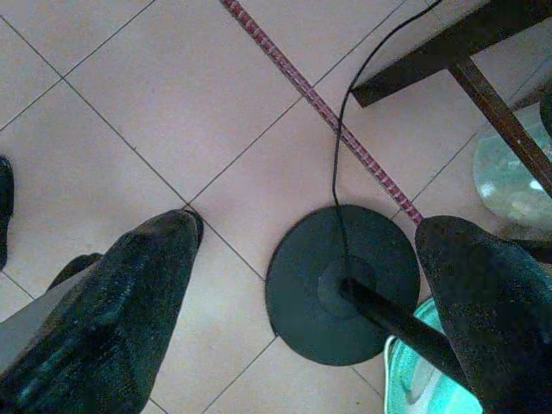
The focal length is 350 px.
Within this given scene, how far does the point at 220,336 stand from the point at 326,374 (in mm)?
217

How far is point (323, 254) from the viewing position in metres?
0.648

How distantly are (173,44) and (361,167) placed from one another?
1.332 feet

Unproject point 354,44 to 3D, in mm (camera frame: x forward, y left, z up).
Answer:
(649, -147, 298)

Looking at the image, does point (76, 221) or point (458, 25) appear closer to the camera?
point (458, 25)

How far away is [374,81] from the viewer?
0.586 metres

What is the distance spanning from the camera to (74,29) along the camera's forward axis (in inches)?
22.68

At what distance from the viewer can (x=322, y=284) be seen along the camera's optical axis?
0.649 m

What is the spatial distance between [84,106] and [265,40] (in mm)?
333

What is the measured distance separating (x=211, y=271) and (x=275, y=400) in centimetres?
28.0

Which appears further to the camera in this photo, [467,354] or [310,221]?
[310,221]

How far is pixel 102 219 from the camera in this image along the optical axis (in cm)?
60.7

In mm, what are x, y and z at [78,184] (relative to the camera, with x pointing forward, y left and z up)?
(595, 338, 34)

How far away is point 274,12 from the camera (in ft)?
2.057

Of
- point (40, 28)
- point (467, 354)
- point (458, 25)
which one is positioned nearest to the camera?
point (467, 354)

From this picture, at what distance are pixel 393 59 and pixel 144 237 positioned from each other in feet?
2.298

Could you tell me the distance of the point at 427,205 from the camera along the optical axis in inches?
27.72

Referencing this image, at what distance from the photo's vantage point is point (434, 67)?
1.442 ft

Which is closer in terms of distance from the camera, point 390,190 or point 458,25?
point 458,25

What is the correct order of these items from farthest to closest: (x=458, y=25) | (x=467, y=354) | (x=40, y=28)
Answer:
1. (x=40, y=28)
2. (x=458, y=25)
3. (x=467, y=354)

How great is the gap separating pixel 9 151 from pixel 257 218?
1.395ft

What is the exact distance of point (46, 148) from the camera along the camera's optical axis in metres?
0.582

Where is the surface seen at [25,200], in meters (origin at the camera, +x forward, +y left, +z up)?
(0.583, 0.420, 0.006)
